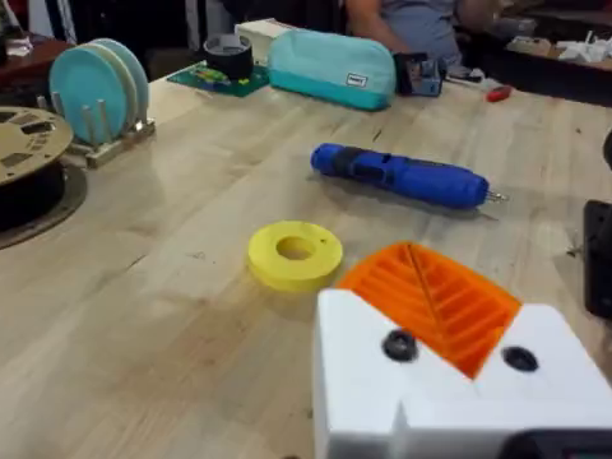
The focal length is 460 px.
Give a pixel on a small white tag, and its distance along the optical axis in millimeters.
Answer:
[353, 83], 754 millimeters

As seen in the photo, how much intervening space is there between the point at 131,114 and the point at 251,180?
0.179 metres

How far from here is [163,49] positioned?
8.101 feet

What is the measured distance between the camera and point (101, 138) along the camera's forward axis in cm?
58.6

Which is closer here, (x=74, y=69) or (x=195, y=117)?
(x=74, y=69)

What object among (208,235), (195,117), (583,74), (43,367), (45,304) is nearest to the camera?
(43,367)

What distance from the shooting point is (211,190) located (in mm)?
537

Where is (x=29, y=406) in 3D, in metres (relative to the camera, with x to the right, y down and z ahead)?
(-0.184, 0.118, 0.305)

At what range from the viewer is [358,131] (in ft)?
2.277

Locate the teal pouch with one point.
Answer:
[330, 66]

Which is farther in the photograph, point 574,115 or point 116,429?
point 574,115

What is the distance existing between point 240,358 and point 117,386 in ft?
0.286

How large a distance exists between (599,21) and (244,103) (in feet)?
4.785

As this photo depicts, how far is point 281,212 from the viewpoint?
510 mm

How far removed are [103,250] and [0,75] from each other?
0.953 meters

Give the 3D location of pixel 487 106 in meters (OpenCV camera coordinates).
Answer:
(0.314, -0.213, 0.814)

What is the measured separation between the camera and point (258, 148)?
633 mm

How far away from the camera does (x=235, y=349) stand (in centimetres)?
35.3

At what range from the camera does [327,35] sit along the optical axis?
0.781m
